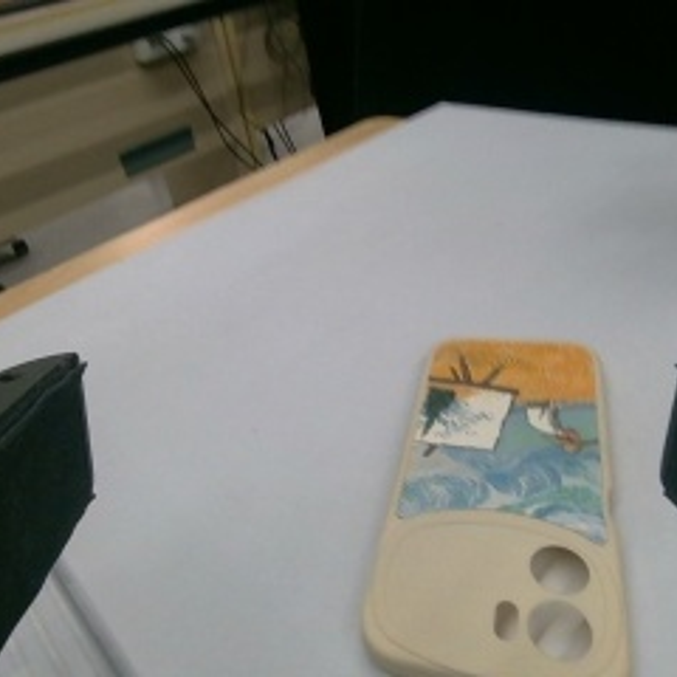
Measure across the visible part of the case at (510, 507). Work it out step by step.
Actual size ≈ 7.8 cm
Edges: (390, 507), (607, 507)
Size in pixels = 607 - 390 = 217 px
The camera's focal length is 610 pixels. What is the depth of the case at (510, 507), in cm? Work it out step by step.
Distance = focal length * actual size / size in pixels = 610 * 7.8 / 217 = 21.9 cm
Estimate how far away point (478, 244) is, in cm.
41.3
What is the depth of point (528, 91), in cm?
142.5
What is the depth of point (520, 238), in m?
0.410
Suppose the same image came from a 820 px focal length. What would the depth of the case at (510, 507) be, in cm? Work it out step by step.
Distance = focal length * actual size / size in pixels = 820 * 7.8 / 217 = 29.5 cm
